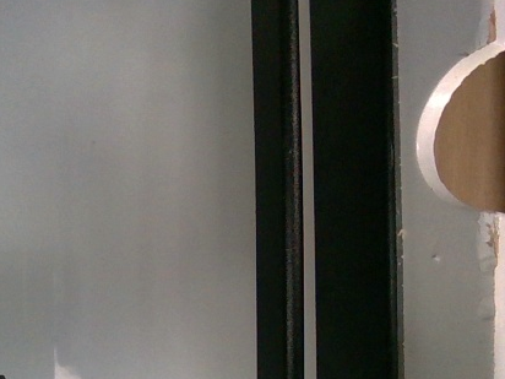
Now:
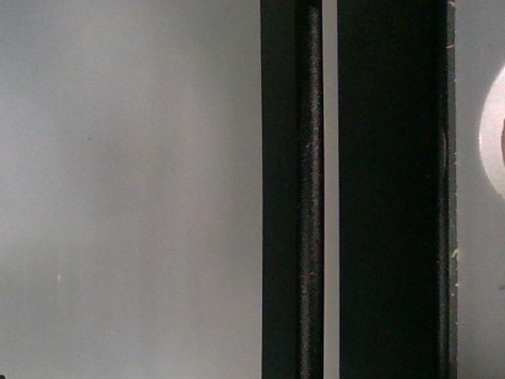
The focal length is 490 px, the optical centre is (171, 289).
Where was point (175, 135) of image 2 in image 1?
[165, 146]
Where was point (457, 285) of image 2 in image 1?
[402, 256]
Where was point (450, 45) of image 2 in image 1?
[395, 76]
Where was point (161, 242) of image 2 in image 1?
[154, 242]
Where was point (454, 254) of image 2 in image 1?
[400, 233]
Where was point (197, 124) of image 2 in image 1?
[185, 136]
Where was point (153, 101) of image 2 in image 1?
[145, 115]
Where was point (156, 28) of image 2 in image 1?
[146, 51]
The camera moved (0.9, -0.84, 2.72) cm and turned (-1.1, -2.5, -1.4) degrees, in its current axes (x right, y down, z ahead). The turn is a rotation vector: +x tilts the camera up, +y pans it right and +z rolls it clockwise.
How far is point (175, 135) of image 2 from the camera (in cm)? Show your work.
Same point in image 1: (165, 146)
Lens distortion: small
With the camera's turn undone = (165, 146) rotated by (1.1, 2.5, 1.4) degrees = (190, 136)
Parallax in x = 190 - 175 = 15 px
Pixels from centre = 190 - 171 = 19 px
Depth = (focal length * move right - pixels from centre * move ahead) / parallax = (490 * 0.9 - 19 * 2.72) / 15 = (441 - 51.68) / 15 = 389.32 / 15 = 26.0 cm
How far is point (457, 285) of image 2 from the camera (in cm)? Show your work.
Same point in image 1: (402, 256)
Lens distortion: small
With the camera's turn undone = (402, 256) rotated by (1.1, 2.5, 1.4) degrees = (430, 252)
Parallax in y = 252 - 285 = -33 px
Pixels from centre = 252 - 289 = -37 px
Depth = (focal length * move down - pixels from centre * move ahead) / parallax = (490 * (-0.84) - (-37) * 2.72) / (-33) = (-411.6 - (-100.64)) / (-33) = -310.96 / (-33) = 9.4 cm
